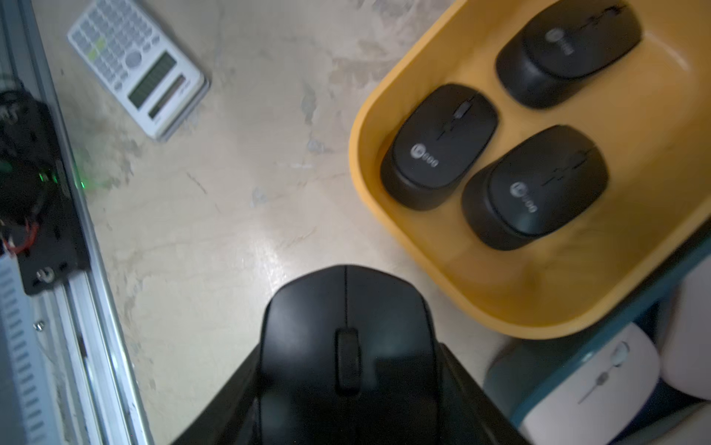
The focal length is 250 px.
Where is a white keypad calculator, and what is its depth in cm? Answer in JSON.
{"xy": [139, 63], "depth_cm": 25.0}
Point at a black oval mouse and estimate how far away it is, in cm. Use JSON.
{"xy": [531, 190], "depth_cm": 15.9}
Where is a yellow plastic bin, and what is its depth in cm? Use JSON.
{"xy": [539, 291], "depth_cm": 16.4}
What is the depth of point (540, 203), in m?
0.16
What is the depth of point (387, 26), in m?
0.23
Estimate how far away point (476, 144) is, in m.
0.17
